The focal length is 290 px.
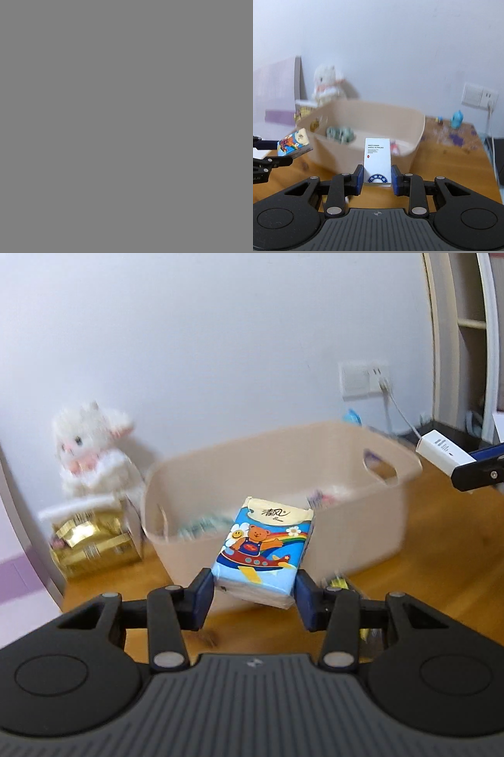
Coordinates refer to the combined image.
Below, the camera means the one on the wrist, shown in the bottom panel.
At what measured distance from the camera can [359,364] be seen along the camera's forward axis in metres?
0.638

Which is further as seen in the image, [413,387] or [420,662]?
[413,387]

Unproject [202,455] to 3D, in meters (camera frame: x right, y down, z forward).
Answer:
(-0.070, -0.070, 0.398)

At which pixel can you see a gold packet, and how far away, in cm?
[93, 548], 36.8 cm

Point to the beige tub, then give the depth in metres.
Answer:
(351,532), 0.266 metres

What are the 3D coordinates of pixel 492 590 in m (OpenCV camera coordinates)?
(0.281, 0.101, 0.241)

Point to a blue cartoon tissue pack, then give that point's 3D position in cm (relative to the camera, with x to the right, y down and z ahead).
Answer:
(263, 551), at (0.7, 2.5, 15.6)

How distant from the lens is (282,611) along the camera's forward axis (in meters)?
0.292

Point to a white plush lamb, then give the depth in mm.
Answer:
[93,451], 424 mm

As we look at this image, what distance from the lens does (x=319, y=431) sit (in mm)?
425

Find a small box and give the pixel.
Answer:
(339,583)

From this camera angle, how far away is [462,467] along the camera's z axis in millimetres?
166

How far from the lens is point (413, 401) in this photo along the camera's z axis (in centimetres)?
75.8

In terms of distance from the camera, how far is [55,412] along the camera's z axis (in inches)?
17.93

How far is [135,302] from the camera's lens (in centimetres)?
41.8

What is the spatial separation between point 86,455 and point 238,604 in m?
0.345

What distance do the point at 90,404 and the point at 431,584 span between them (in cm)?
56.8

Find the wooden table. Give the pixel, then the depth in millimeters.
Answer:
(467, 555), 296 millimeters

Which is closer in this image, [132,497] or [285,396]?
[132,497]

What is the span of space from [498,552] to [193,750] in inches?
16.68

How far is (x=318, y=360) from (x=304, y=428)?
0.299 metres

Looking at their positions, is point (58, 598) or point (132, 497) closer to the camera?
point (132, 497)

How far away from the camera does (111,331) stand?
16.93 inches
